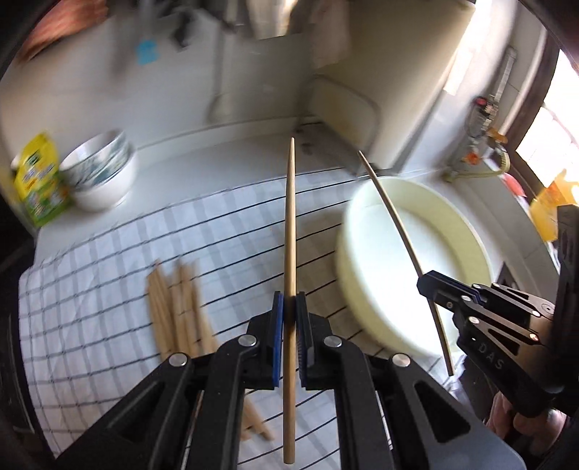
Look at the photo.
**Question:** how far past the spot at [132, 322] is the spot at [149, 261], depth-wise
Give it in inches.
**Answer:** The spot at [149, 261] sits 1.9 inches further back.

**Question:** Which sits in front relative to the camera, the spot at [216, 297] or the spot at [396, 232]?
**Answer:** Looks like the spot at [216, 297].

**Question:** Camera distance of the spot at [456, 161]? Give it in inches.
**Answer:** It's about 18.4 inches away.

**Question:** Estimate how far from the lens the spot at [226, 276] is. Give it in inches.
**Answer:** The spot at [226, 276] sits about 10.7 inches away.

